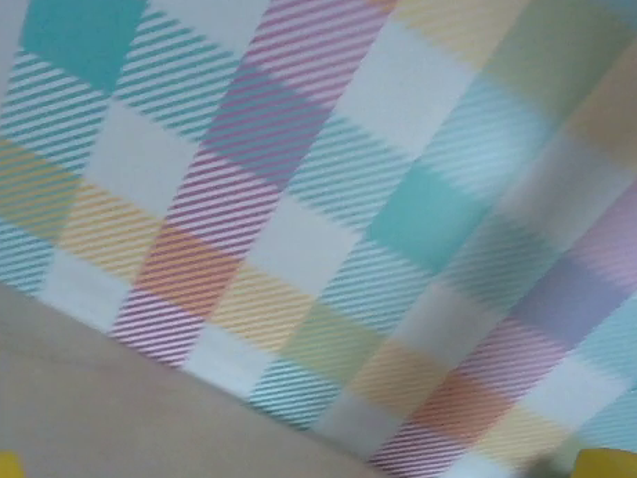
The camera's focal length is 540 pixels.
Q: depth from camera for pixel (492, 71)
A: around 46.2 cm
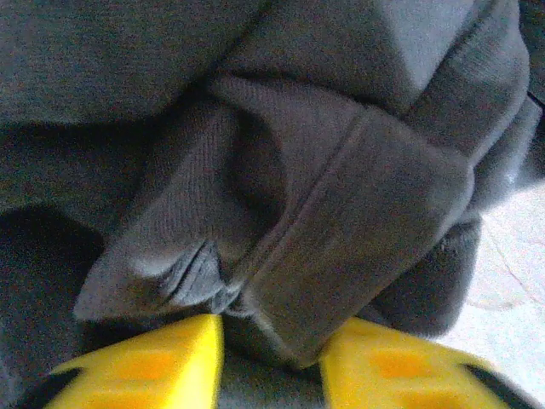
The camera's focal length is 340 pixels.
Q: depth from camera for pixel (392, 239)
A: around 7.2 cm
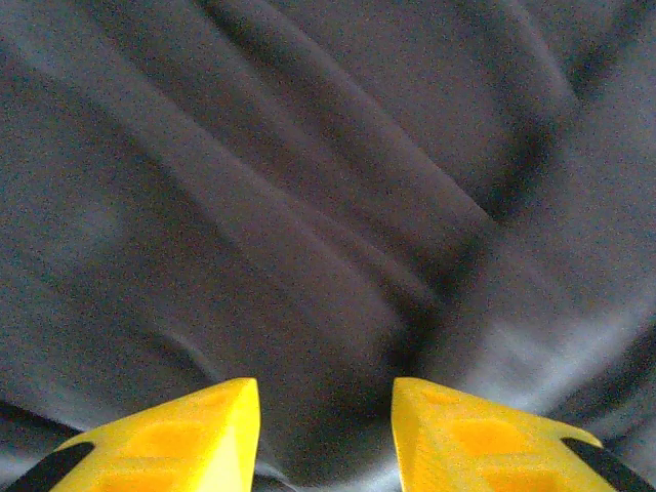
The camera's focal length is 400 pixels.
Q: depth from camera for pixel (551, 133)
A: around 17.0 cm
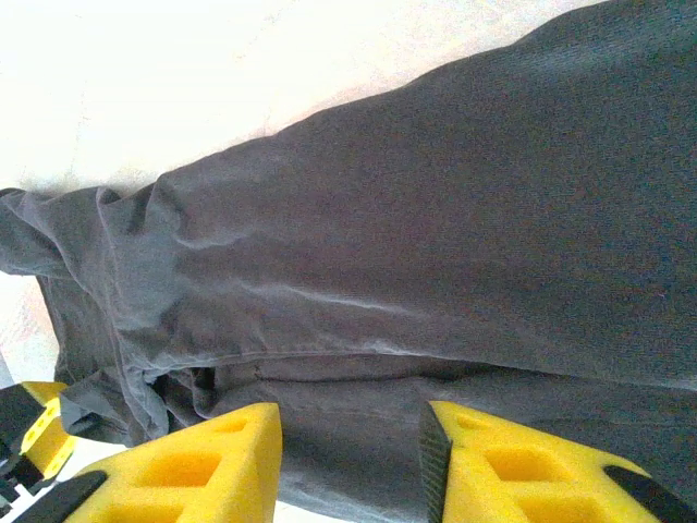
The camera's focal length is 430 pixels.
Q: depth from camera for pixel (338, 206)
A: around 21.4 cm
